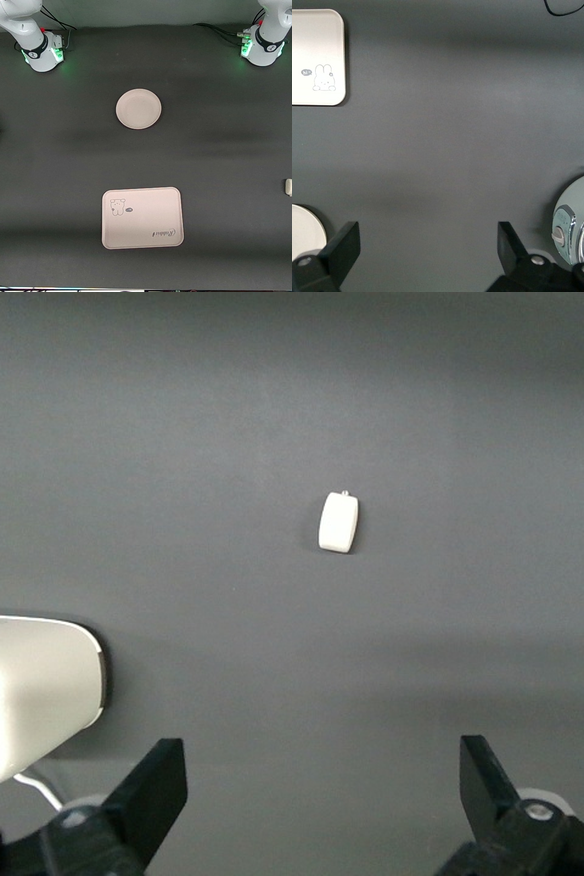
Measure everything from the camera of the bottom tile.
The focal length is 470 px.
To bring the tool in line with the white appliance at (22,694), nudge it left.
